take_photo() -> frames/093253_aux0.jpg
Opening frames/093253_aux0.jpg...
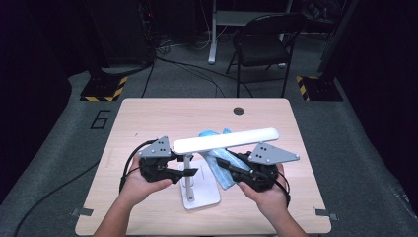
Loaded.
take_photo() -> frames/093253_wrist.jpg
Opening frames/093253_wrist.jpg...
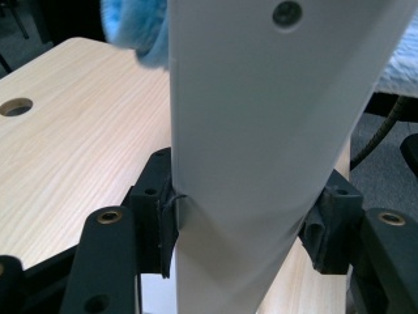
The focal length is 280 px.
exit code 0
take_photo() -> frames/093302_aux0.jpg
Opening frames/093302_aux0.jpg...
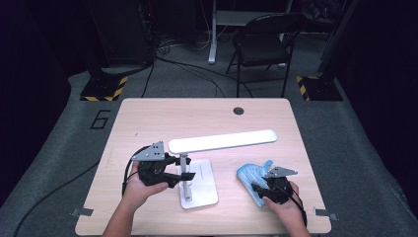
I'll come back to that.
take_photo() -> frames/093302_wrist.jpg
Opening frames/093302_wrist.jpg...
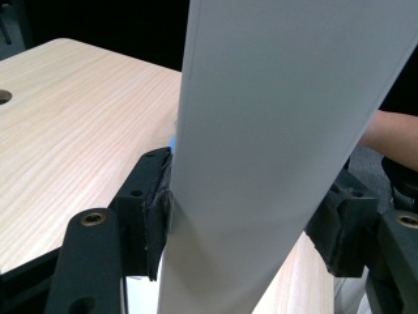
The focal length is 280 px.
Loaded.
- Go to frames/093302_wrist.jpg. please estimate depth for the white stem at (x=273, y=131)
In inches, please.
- 2.7 inches
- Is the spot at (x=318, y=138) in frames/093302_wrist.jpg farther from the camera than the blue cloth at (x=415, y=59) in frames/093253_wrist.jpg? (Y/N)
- N
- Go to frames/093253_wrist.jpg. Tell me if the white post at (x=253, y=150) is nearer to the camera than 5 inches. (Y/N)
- Y
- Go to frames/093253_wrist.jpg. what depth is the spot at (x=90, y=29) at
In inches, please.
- 55.7 inches
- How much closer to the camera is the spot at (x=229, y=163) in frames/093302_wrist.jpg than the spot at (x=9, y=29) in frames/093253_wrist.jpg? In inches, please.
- 73.2 inches
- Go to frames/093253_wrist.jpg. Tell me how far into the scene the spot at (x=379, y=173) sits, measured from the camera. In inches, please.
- 52.6 inches
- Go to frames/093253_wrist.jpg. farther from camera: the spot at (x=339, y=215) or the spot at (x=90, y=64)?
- The spot at (x=90, y=64)
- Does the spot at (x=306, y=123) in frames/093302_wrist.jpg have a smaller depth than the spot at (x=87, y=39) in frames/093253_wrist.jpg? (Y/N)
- Y
